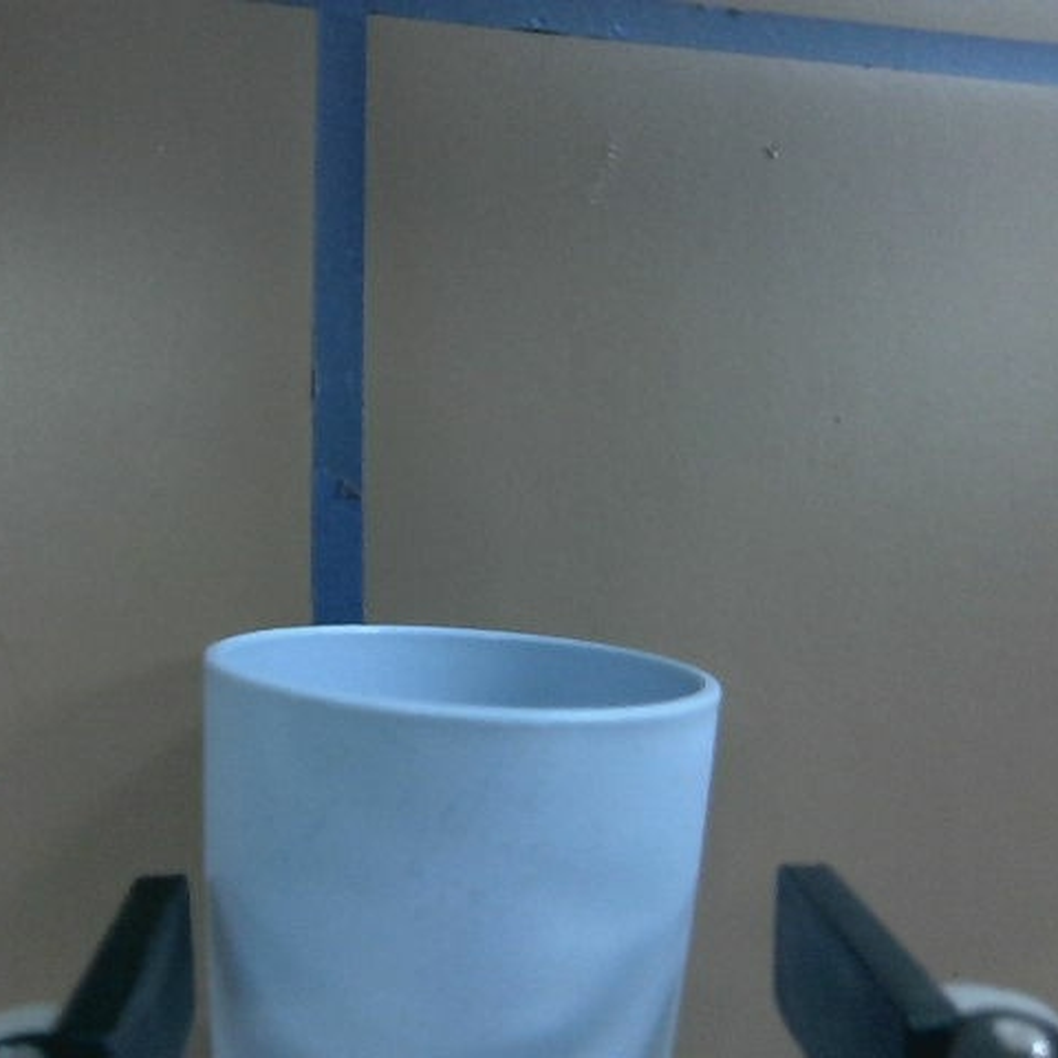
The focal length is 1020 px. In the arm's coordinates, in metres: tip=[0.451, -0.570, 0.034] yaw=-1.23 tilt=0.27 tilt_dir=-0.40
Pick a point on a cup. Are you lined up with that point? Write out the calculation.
Cup: at (457, 814)
Going straight down, the gripper lands at: (477, 901)
Offset right in the image: about -0.009 m
Offset up in the image: about 0.018 m
Image right, in the arm's axes = (cos(yaw), sin(yaw)) = (cos(-1.23), sin(-1.23)) = (0.334, -0.942)
Image up, in the arm's axes = (-sin(yaw), cos(yaw)) = (0.942, 0.334)
Move = offset right * image right + offset up * image up = -0.009 * (0.334, -0.942) + 0.018 * (0.942, 0.334) = (0.014, 0.014) m
New position = tip + move = (0.451, -0.570) + (0.014, 0.014) = (0.465, -0.556) m
Distance to move = sqrt(0.014^2 + 0.014^2) = 0.01980 m
Lined up (within 0.02 m)? 0.01980 < 0.02, so yes
